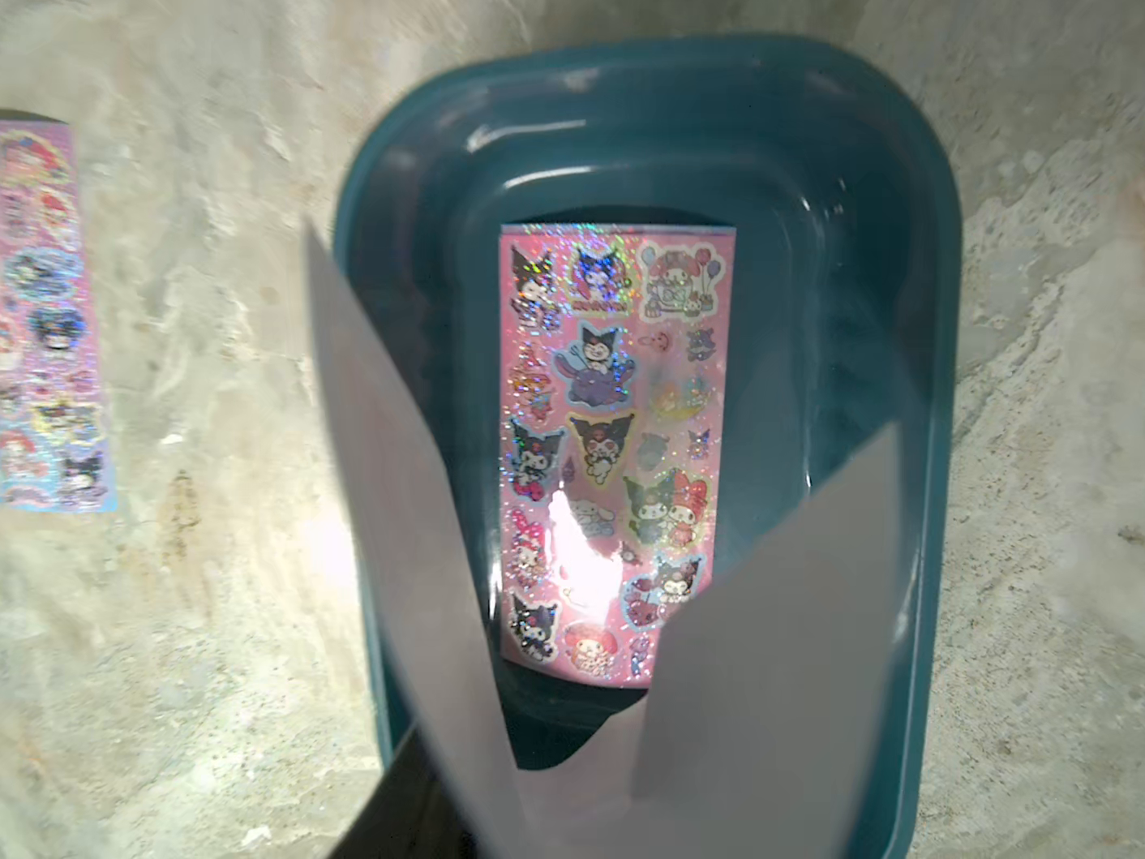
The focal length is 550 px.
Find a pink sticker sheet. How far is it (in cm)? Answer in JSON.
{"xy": [612, 296], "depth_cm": 20.4}
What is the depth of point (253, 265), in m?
0.24
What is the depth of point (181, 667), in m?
0.28
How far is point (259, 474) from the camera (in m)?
0.26
